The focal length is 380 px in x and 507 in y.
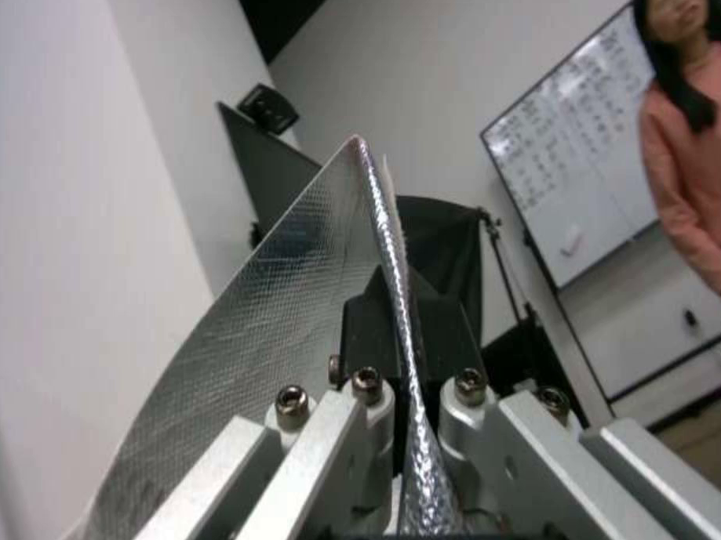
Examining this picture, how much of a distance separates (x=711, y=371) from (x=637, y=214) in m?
0.896

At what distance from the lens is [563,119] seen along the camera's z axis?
7.271ft

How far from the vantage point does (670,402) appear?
7.604ft

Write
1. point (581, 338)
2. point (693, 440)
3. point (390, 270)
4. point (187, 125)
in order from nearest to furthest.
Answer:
1. point (390, 270)
2. point (187, 125)
3. point (693, 440)
4. point (581, 338)

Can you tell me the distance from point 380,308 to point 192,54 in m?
1.538

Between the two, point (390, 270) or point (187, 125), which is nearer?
point (390, 270)

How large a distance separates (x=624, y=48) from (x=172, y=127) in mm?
2337

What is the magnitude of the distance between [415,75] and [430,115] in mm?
250

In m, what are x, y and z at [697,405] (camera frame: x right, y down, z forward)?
(2.045, 0.618, 2.275)

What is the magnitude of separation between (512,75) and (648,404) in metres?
1.789

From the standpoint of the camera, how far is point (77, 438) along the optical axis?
1076 millimetres

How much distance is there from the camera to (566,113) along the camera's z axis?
221.1 centimetres

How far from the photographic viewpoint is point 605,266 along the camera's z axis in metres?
2.434

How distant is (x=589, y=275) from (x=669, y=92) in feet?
4.773

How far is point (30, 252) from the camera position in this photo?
3.830 feet

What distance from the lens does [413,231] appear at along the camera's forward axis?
52.35 inches

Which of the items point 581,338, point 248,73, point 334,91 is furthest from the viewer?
point 334,91

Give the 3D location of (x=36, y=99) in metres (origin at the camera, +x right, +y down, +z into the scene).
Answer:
(-0.992, -0.394, 1.171)

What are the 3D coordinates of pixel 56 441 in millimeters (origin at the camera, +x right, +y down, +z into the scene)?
(-882, 374, 1105)

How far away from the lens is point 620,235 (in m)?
2.130

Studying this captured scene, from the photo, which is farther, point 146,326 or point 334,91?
point 334,91

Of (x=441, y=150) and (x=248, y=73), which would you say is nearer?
(x=248, y=73)

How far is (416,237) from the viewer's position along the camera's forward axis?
131.9 cm
